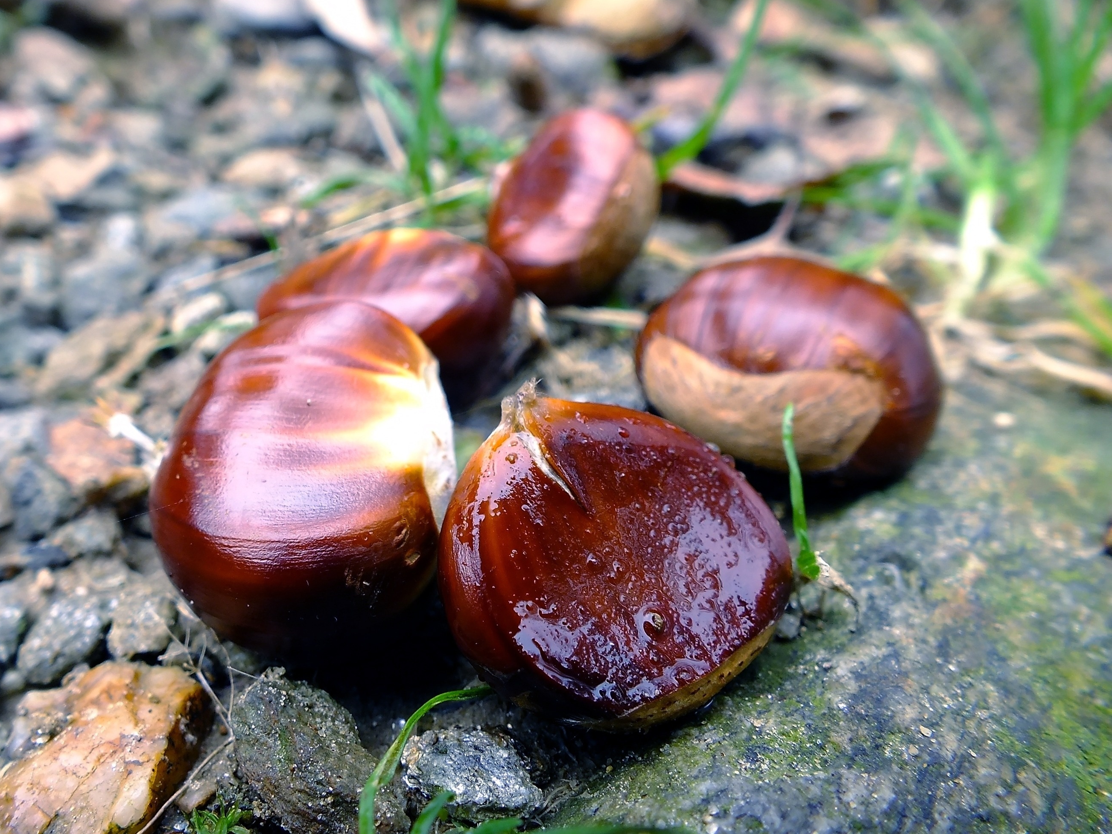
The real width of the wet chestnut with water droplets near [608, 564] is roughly 2.9 cm.
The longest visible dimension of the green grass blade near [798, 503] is 1.6 cm.
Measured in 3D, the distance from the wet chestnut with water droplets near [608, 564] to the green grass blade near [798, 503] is 2.1 cm.
